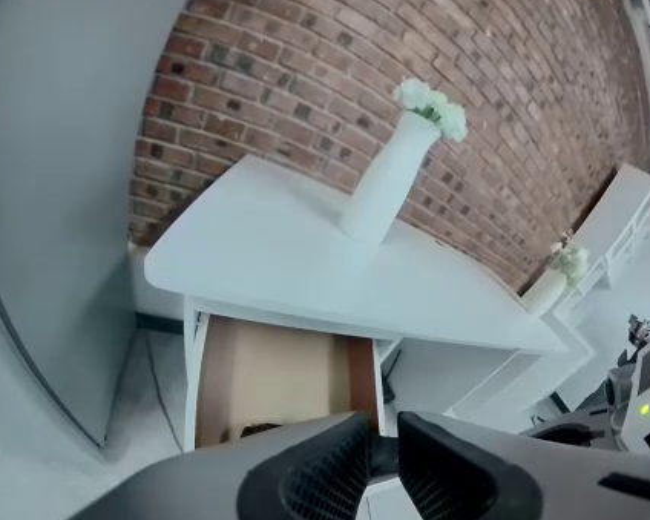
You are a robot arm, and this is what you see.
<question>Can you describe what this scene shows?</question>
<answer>A black two-jawed gripper is in front of a white piece of furniture with an open drawer that has a dark object inside. A tall white vase of pale flowers stands on top, with a brick wall behind it. More flowers and white furniture are visible to the right.</answer>
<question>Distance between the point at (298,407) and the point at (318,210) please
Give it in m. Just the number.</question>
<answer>0.382</answer>
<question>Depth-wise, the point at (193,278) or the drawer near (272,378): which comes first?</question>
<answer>point at (193,278)</answer>
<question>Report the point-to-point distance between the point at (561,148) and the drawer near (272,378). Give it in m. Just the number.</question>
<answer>1.554</answer>
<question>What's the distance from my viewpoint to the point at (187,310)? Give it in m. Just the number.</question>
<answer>0.270</answer>
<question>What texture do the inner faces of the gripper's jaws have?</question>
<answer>Ridged, grid-like texture</answer>
